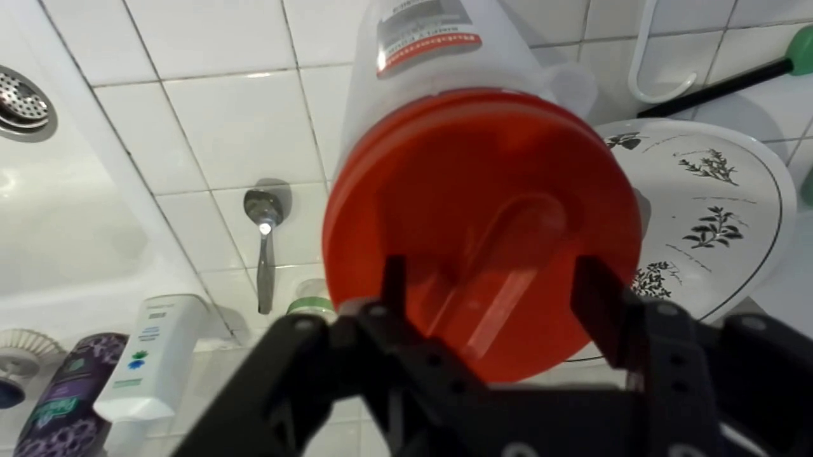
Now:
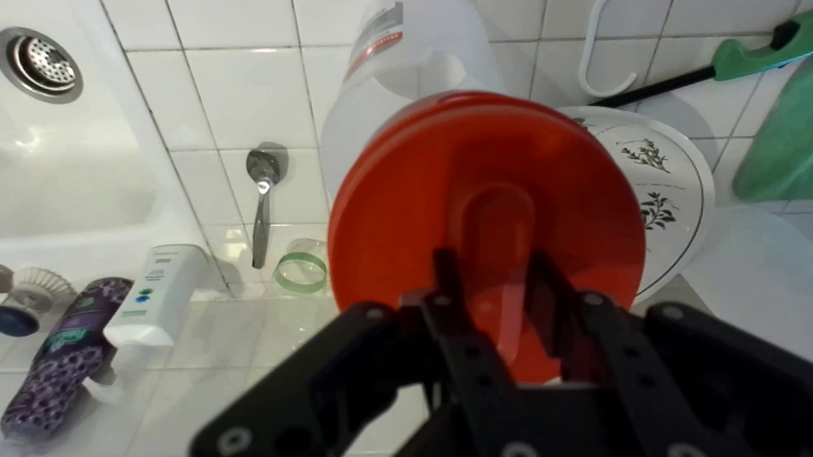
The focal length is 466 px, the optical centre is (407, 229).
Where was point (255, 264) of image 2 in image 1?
[261, 309]
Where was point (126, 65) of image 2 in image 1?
[95, 102]
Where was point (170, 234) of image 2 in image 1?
[164, 284]
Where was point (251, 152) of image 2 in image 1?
[249, 192]
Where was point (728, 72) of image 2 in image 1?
[808, 65]
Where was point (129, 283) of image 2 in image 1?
[123, 339]
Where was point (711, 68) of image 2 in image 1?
[787, 62]
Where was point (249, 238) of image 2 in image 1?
[253, 282]
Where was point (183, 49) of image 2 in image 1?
[160, 81]
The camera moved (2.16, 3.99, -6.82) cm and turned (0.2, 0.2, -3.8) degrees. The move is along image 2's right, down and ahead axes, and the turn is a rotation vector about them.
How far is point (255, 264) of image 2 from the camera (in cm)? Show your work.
In image 1: (261, 309)
Lens distortion: small
With the camera's turn undone = (261, 309) rotated by (-0.2, -0.2, 3.8) degrees = (254, 301)
Shift in y = 301 - 264 = 37 px
Pixels from centre = 301 - 229 = 72 px
Depth = (focal length * move down - pixels from centre * move ahead) / shift = (466 * 3.99 - 72 * (-6.82)) / 37 = (1859.34 - (-491.04)) / 37 = 2350.38 / 37 = 63.5 cm
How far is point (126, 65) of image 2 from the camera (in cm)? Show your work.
In image 1: (95, 102)
Lens distortion: small
With the camera's turn undone = (95, 102) rotated by (-0.2, -0.2, 3.8) degrees = (102, 83)
Shift in x = 102 - 126 = -24 px
Pixels from centre = 102 - 407 = -305 px
Depth = (focal length * move right - pixels from centre * move ahead) / shift = (466 * 2.16 - (-305) * (-6.82)) / (-24) = (1006.56 - 2080.1) / (-24) = -1073.54 / (-24) = 44.7 cm
